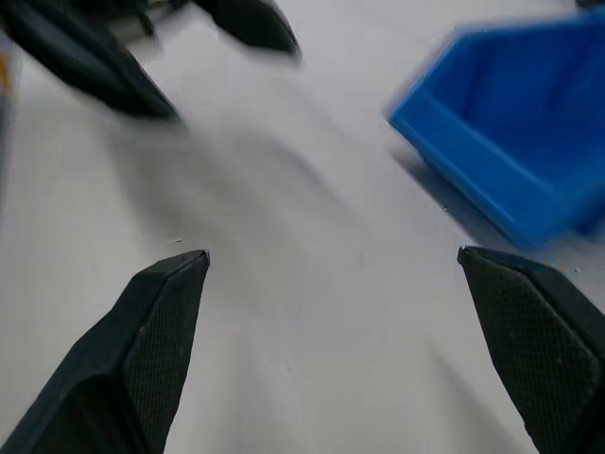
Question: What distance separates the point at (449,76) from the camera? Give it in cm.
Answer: 21.7cm

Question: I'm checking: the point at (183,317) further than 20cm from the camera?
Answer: No

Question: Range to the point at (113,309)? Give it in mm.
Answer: 68mm

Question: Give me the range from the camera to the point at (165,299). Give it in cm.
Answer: 7.3cm

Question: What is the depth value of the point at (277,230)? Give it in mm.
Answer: 212mm

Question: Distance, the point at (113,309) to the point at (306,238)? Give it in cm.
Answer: 14.5cm

